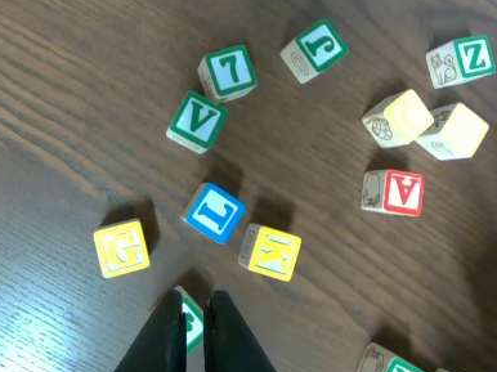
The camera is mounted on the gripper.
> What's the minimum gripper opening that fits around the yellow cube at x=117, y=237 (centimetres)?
2.9
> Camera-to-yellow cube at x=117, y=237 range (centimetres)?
26.2
